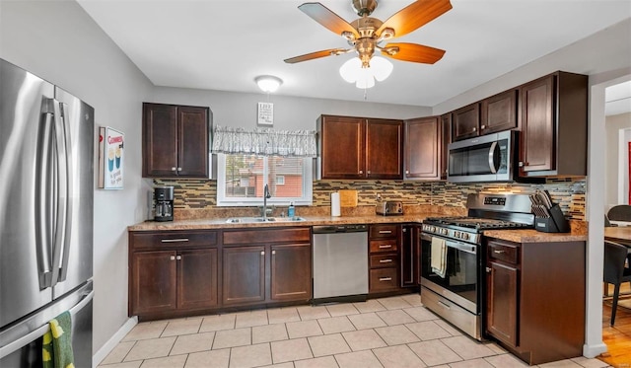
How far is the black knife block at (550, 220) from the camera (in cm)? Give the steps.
Endpoints: (534, 220), (568, 220)
Real span ≈ 27.6 cm
Span in the image = 568 - 534 = 34 px
Focal length ≈ 290 px
Distance = focal length · real span / span in the image = 290 · 27.6 / 34 = 235.4 cm
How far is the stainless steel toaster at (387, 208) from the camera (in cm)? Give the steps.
Endpoints: (375, 208), (403, 208)
Real span ≈ 36.6 cm
Span in the image = 403 - 375 = 28 px
Distance = focal length · real span / span in the image = 290 · 36.6 / 28 = 379.1 cm
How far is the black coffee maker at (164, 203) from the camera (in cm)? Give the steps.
Endpoints: (163, 186), (163, 221)
Real span ≈ 38.0 cm
Span in the image = 221 - 186 = 35 px
Distance = focal length · real span / span in the image = 290 · 38.0 / 35 = 314.9 cm
